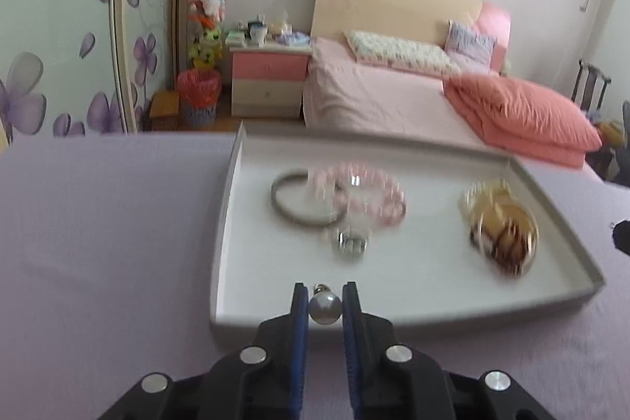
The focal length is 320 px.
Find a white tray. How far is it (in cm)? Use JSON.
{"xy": [421, 273], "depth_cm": 23.6}
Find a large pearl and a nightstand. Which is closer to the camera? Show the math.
Large pearl: pixel (325, 306), depth ≈ 11.8 cm
Nightstand: pixel (269, 74), depth ≈ 172.3 cm
Depths: 11.8 < 172.3
Answer: large pearl
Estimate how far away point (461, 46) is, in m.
1.857
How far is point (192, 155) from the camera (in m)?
0.302
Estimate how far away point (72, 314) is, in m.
0.158
